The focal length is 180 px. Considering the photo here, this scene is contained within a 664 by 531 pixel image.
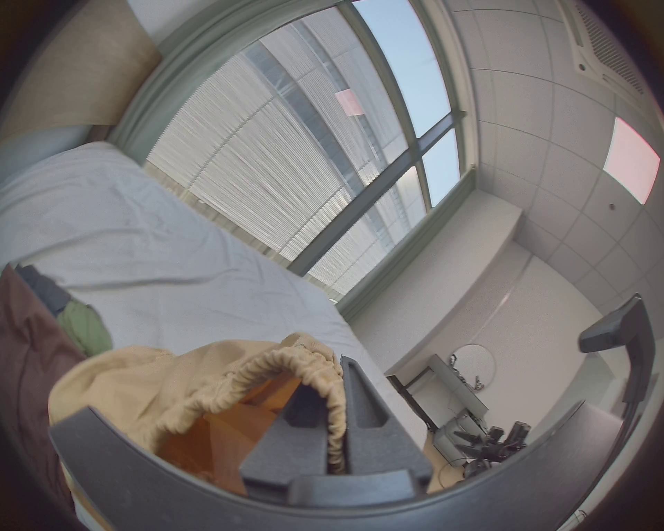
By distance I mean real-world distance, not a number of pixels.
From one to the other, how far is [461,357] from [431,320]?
3.147ft

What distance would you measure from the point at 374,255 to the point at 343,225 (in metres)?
0.700

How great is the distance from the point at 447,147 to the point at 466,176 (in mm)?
489

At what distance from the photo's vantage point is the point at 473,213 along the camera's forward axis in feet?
6.602

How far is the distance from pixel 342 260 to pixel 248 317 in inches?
52.85

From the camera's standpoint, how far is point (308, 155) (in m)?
1.128

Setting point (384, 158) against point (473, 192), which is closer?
point (384, 158)

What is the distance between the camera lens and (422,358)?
2.228 m

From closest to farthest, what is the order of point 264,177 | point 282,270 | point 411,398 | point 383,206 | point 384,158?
point 264,177 → point 282,270 → point 384,158 → point 383,206 → point 411,398

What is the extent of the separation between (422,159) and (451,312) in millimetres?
1709

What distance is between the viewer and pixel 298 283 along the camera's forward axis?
4.310 feet

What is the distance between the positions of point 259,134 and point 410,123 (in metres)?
1.267

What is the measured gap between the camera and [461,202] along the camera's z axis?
210.7 centimetres

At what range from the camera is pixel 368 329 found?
2093mm

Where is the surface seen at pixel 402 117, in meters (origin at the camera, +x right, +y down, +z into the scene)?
(0.610, -1.290, 1.204)

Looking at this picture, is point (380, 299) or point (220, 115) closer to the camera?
point (220, 115)

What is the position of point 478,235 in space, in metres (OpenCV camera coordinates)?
(1.873, -0.396, 1.873)

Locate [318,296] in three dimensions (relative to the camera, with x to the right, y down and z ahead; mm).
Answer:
(-112, 250, 1485)

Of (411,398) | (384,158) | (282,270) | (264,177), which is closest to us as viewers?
(264,177)

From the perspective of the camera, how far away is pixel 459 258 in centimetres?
190.7

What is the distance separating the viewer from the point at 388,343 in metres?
1.903

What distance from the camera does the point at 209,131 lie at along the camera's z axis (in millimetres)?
729

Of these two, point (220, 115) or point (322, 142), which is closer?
point (220, 115)
